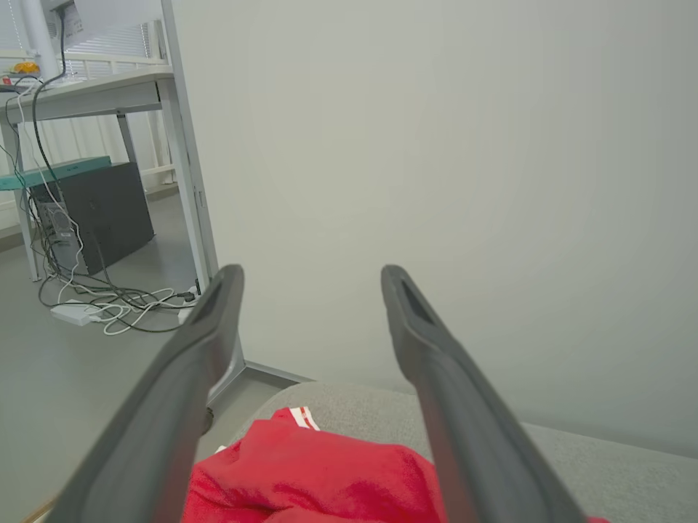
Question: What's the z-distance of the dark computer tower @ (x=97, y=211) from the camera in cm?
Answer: It's 155 centimetres away.

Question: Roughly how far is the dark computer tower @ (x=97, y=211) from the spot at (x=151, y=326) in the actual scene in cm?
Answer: Best guess: 77 centimetres.

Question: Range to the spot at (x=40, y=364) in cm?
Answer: About 103 centimetres from the camera.

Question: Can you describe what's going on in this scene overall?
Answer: Two grey gripper fingers reach out over a red cloth lying on a grey padded surface, with a plain pale panel behind it. To the left, a desk stands over a dark computer case, and a tangle of black and white cables spreads across the grey floor.

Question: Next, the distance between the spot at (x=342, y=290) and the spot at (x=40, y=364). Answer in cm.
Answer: Somewhere around 104 centimetres.

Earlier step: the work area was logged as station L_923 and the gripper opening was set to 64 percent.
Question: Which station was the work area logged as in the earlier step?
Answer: Station L_923

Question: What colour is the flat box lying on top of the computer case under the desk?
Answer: The flat box is teal.

